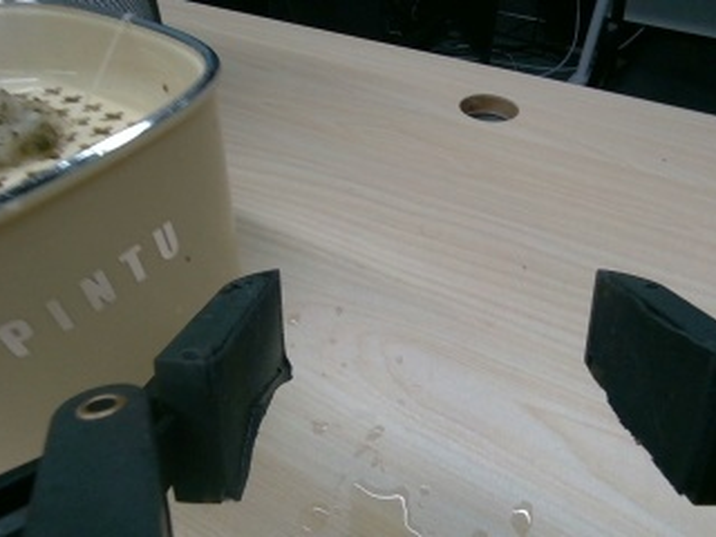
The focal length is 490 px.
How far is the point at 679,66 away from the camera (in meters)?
0.927

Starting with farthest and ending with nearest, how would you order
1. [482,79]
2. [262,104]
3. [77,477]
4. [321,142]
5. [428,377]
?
[482,79]
[262,104]
[321,142]
[428,377]
[77,477]

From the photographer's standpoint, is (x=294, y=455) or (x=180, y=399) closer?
(x=180, y=399)

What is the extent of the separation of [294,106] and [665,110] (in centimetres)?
31.9

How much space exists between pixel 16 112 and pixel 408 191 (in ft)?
0.684

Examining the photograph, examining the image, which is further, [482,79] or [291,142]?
[482,79]

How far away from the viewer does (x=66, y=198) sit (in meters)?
0.115

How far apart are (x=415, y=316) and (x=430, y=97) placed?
0.808ft

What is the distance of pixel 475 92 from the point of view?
42.5cm

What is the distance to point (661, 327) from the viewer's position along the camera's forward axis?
74 mm

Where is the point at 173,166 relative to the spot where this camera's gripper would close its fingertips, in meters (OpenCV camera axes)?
(-0.068, -0.035, 0.027)

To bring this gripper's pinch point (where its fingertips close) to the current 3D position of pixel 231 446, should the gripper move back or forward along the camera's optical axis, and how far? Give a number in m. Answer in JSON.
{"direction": "back", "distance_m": 0.038}

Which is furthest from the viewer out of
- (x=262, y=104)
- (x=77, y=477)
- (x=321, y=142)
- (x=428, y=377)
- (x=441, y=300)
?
(x=262, y=104)

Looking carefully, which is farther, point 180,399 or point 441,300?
point 441,300

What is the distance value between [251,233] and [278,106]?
0.530 feet

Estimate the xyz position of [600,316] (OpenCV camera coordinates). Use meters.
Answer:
(0.048, 0.009, 0.093)

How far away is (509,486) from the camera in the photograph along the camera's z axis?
0.611 ft

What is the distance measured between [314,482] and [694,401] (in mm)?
154

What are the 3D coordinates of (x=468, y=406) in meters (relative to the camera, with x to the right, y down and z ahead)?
(0.049, 0.061, 0.211)

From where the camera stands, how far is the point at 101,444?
59 mm

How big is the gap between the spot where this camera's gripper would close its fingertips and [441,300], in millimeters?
145

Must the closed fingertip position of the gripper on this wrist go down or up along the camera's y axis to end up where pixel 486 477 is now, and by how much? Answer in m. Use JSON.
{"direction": "down", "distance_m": 0.077}

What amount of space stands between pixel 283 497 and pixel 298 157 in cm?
23.5

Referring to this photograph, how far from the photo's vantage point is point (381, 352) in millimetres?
232

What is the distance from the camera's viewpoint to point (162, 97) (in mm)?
181

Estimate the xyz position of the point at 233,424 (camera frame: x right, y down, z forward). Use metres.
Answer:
(-0.019, 0.024, 0.075)

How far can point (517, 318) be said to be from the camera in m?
0.244
